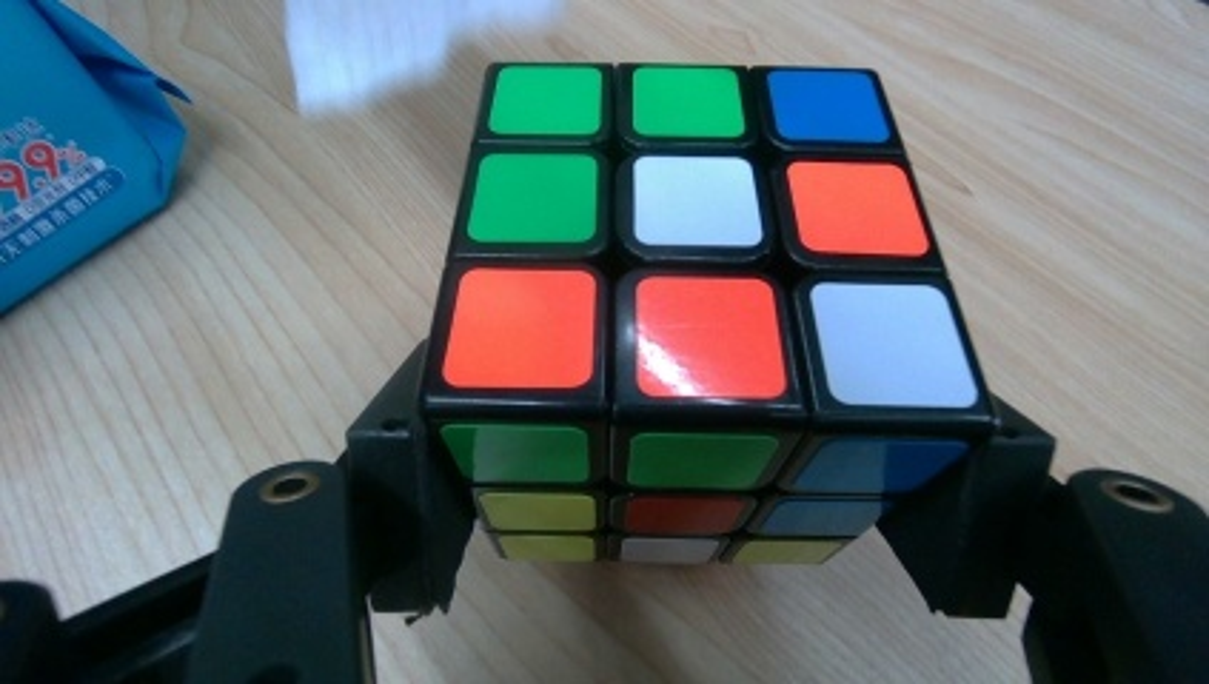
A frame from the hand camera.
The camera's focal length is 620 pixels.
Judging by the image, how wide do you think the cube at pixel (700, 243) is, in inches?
It measures about 2.0 in.
